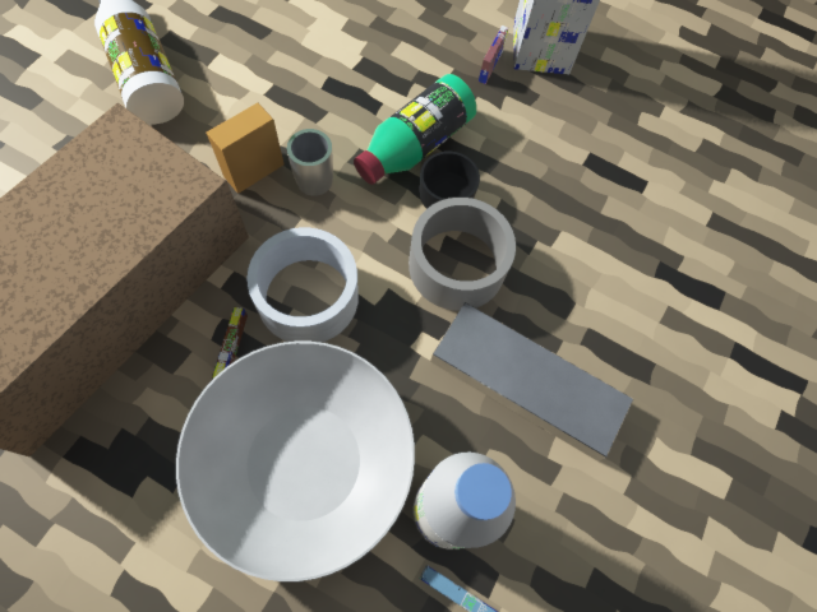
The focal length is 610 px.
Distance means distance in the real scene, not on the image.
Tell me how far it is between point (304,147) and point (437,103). 5.3in
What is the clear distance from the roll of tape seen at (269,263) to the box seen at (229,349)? 0.4in
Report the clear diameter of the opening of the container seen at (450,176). 2.0in
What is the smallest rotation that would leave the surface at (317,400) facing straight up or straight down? 28 deg
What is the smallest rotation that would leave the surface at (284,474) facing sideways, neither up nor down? 90 deg
